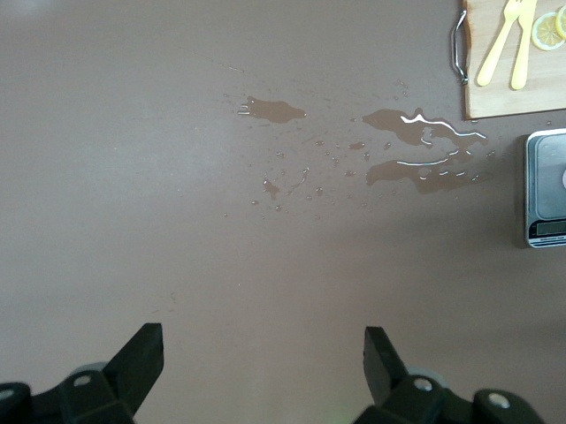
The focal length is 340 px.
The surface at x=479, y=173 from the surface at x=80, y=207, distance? That's roughly 72.2 cm.
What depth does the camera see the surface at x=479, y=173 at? Maybe 60.5 cm.
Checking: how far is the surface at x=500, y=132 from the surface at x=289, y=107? My estimate is 36.9 cm.
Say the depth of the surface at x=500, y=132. Roughly 59.3 cm.
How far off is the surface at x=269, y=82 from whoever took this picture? Its depth is about 58.3 cm.
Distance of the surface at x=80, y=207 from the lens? Depth: 62.0 cm.
